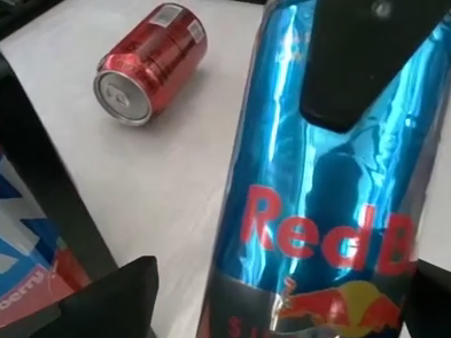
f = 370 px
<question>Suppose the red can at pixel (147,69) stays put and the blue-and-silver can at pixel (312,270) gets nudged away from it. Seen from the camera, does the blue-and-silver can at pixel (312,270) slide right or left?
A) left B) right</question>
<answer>B</answer>
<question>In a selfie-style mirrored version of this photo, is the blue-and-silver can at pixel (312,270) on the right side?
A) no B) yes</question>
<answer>A</answer>
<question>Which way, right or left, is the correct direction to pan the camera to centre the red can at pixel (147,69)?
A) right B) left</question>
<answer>B</answer>
